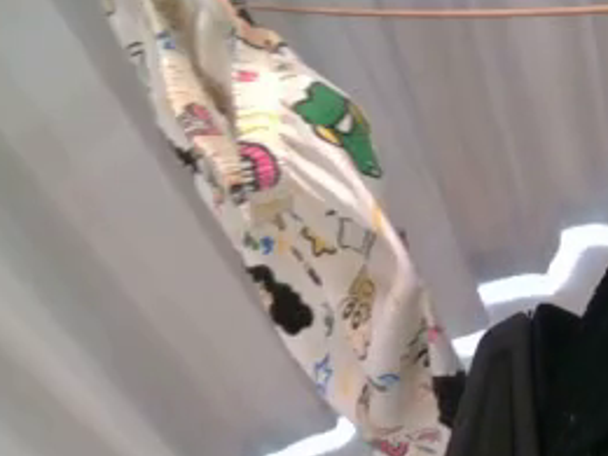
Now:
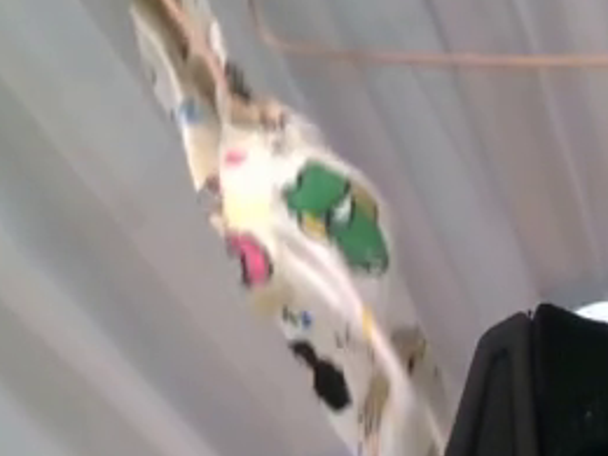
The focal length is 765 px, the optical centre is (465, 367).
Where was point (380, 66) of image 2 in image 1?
[308, 24]
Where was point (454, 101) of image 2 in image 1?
[381, 62]
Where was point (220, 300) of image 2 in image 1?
[145, 254]
